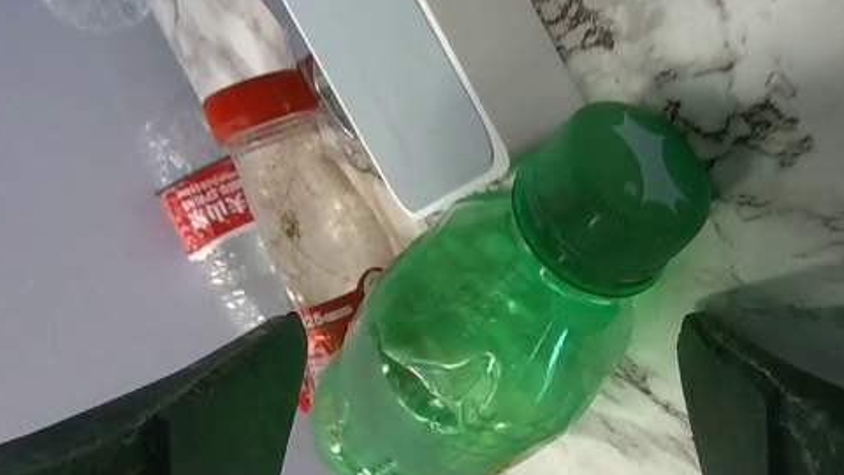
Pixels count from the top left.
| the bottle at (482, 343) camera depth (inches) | 5.1 |
